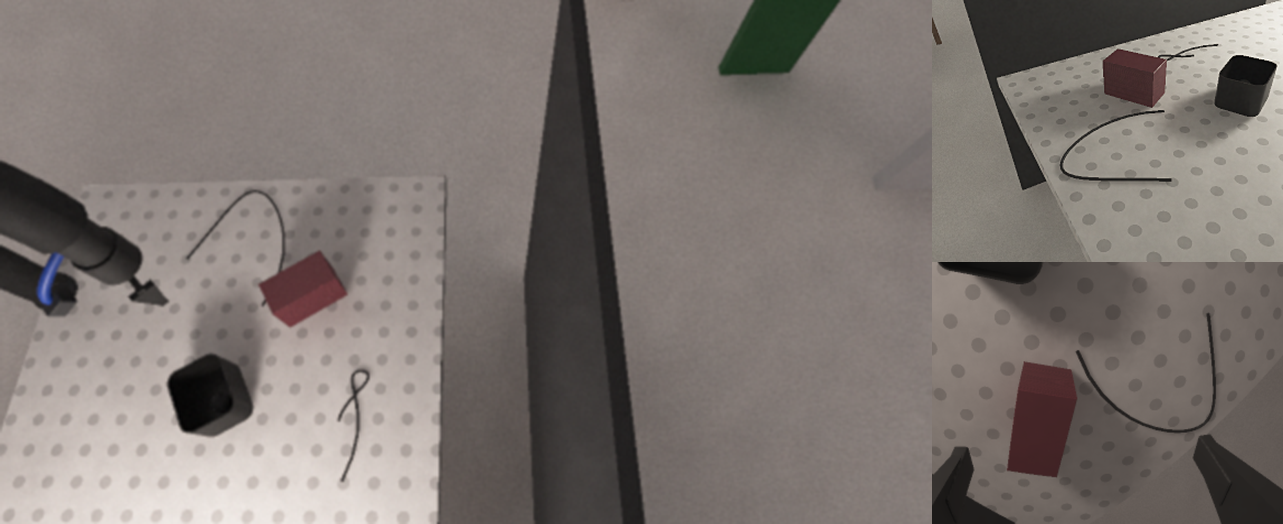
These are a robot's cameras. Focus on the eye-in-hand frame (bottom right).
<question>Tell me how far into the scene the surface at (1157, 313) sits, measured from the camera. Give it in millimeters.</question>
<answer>436mm</answer>
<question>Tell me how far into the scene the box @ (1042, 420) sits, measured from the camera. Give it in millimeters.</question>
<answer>370mm</answer>
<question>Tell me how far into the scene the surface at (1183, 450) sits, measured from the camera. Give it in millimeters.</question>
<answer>582mm</answer>
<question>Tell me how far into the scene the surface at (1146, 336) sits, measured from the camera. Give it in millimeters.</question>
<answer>450mm</answer>
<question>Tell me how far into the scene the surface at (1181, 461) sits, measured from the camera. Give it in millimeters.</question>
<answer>1613mm</answer>
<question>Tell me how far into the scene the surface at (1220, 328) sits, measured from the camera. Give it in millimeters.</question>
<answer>470mm</answer>
